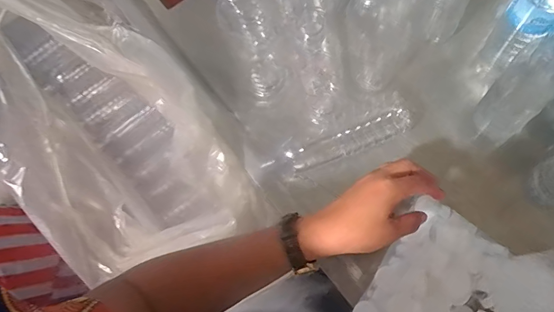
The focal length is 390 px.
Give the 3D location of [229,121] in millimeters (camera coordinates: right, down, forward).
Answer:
(-71, -54, 630)

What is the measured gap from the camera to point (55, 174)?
782 millimetres

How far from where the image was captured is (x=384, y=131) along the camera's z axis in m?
0.534

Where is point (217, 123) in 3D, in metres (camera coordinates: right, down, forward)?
(-0.088, -0.050, 0.623)

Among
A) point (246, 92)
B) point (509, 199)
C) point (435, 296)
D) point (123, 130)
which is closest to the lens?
point (435, 296)

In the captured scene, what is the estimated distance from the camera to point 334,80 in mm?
567

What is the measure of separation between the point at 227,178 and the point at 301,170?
101 mm

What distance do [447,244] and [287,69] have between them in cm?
33.6

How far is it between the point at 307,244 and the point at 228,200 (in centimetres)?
20.9

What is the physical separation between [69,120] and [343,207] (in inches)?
29.98

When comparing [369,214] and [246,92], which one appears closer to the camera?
[369,214]

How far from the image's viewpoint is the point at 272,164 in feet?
1.771

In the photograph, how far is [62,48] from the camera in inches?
38.14

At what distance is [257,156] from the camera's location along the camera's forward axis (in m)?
0.554

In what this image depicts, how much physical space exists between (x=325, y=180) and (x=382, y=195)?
0.610ft

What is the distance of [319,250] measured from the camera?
1.209ft

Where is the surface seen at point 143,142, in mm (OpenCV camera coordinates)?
(-310, -34, 992)

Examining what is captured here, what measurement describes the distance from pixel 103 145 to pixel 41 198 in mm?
214

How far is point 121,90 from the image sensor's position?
3.243 ft

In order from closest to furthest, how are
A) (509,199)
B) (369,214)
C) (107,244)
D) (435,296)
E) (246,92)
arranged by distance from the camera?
(369,214) → (435,296) → (509,199) → (246,92) → (107,244)

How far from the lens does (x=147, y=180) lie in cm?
98.3

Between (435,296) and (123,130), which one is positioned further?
(123,130)

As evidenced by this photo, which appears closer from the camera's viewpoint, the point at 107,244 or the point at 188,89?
the point at 188,89
